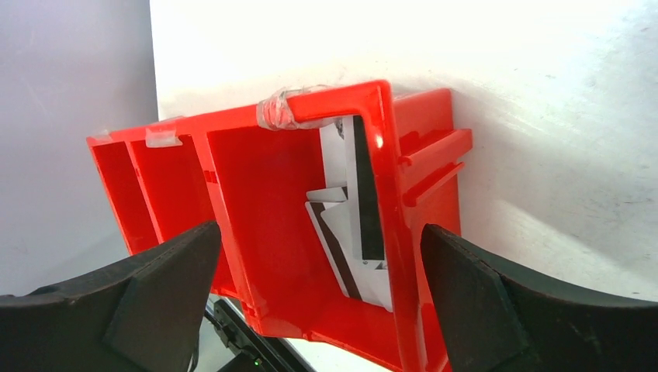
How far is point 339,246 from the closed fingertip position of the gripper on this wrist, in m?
0.089

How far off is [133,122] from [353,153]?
1.179 feet

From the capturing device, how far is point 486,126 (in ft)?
0.523

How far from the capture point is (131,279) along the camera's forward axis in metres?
0.080

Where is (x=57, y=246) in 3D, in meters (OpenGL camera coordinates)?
(-0.352, -0.080, -0.434)

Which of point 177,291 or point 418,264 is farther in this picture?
point 418,264

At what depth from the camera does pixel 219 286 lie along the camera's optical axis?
313 millimetres

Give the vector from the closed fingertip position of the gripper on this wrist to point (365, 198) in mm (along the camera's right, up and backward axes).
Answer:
(24, 11, -37)

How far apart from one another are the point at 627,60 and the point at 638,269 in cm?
8.5

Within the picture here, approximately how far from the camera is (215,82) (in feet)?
0.975

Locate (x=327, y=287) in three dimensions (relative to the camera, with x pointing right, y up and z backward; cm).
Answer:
(0.0, -7.6, -25.2)

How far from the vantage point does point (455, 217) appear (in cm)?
17.7

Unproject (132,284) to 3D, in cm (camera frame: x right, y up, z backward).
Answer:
(-4.6, -2.4, -8.0)

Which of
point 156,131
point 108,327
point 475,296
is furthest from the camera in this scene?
point 156,131

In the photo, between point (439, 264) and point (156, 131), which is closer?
point (439, 264)

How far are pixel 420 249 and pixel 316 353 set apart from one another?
9.62 inches

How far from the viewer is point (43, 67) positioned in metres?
0.329

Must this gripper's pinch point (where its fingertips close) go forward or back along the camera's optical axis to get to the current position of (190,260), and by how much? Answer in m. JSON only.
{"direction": "back", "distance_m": 0.035}

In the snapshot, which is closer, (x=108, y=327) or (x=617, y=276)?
(x=108, y=327)

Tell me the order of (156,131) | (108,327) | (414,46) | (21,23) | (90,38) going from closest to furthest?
(108,327)
(414,46)
(156,131)
(21,23)
(90,38)

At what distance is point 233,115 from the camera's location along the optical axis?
6.17 inches

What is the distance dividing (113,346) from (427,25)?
0.173m

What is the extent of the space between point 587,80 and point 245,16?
0.699ft

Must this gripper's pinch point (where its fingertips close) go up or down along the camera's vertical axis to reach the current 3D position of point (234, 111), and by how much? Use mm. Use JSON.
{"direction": "up", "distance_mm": 52}

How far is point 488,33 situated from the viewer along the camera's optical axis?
0.480 feet

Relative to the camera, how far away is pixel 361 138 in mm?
176

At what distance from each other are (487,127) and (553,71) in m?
0.034
